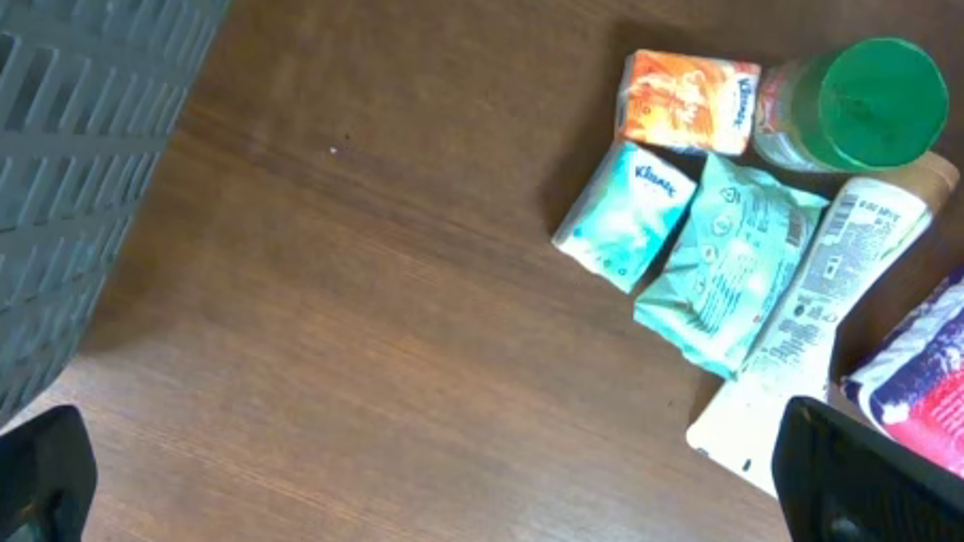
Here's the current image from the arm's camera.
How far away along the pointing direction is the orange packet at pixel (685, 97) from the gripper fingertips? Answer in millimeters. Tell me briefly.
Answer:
311 mm from the fingertips.
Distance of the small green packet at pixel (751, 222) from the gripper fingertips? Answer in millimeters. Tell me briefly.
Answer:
Approximately 337 mm.
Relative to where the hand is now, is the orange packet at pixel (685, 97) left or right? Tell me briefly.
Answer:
Should be right.
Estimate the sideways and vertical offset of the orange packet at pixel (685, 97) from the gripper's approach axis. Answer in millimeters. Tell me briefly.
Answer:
It's 140 mm to the right and 52 mm down.
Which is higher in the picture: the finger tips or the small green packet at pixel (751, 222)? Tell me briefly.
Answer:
In the picture, the small green packet at pixel (751, 222) appears higher than the finger tips.
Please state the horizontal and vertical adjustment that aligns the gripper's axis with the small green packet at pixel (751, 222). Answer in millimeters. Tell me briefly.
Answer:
Go 173 mm to the right and 110 mm down.
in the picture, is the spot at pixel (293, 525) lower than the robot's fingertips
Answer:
Yes.
